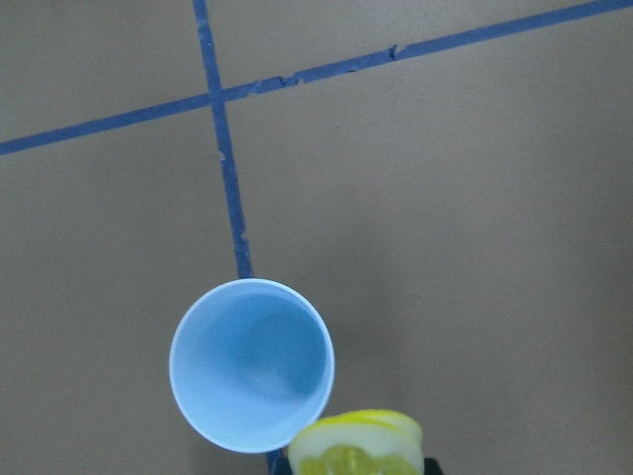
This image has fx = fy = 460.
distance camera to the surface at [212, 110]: 32.6 cm
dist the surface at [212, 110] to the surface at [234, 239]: 9.6 cm
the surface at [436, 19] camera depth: 31.8 cm
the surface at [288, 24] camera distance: 33.0 cm
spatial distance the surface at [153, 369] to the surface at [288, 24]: 25.7 cm
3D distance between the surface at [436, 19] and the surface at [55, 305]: 33.0 cm
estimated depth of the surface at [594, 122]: 29.4 cm
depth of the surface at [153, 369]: 30.0 cm
